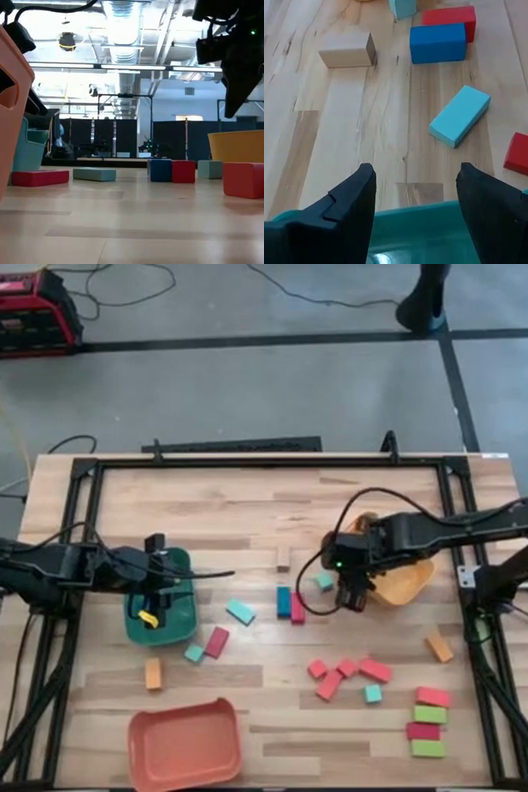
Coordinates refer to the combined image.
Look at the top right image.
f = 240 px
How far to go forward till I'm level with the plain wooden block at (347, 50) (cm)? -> 19.3 cm ahead.
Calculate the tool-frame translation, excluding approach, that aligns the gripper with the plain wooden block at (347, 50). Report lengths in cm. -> Just 6.5 cm left and 5.4 cm up.
